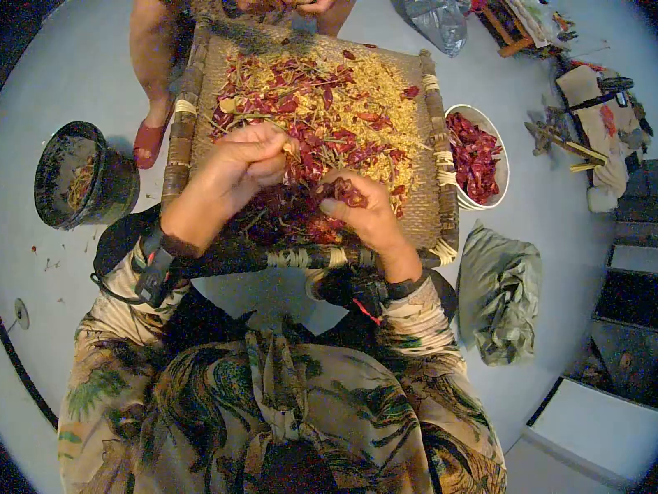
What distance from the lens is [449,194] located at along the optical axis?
0.50 metres

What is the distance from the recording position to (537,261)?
31.61 inches

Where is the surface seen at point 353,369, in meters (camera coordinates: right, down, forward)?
(0.025, 0.131, 0.249)

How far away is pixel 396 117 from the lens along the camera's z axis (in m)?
0.53

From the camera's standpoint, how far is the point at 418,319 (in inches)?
12.83

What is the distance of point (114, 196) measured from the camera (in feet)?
1.83

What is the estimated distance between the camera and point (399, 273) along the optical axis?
12.43 inches

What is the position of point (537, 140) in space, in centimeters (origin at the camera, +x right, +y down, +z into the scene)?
(141.9, -72.1, 116.5)

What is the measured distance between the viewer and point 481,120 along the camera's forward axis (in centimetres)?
60.0

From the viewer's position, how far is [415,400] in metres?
0.23

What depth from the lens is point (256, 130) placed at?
0.24 m

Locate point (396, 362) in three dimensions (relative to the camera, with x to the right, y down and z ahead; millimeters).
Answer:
(97, 166, 328)
